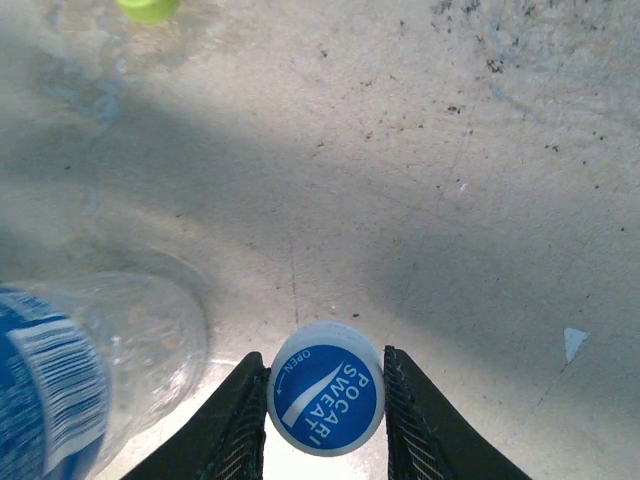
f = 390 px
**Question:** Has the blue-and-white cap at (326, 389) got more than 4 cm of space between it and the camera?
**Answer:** Yes

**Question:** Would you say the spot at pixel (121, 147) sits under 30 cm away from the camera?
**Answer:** Yes

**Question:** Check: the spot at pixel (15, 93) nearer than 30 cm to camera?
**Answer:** Yes

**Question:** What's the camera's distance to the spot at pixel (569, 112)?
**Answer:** 16.4 cm

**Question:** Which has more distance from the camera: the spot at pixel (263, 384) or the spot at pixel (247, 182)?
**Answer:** The spot at pixel (247, 182)

